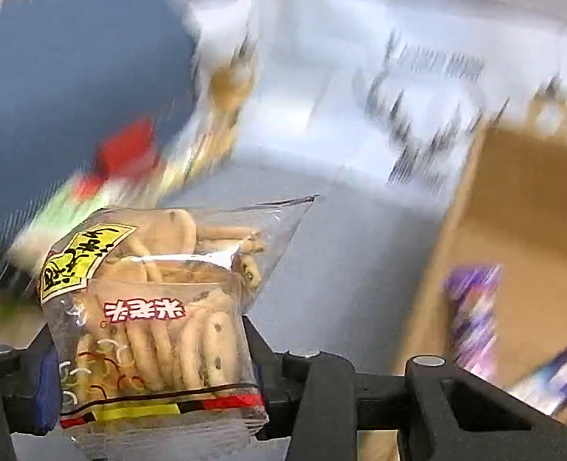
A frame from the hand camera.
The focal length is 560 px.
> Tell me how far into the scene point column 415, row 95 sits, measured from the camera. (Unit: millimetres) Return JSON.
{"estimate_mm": 654}
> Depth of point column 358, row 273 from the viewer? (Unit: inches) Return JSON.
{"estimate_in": 18.0}
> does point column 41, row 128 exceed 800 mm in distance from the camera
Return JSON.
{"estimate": false}
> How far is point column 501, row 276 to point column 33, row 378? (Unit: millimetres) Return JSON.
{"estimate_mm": 405}
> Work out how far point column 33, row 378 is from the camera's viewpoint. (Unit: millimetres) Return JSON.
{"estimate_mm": 86}
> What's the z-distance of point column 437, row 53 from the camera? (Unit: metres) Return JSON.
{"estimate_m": 0.638}
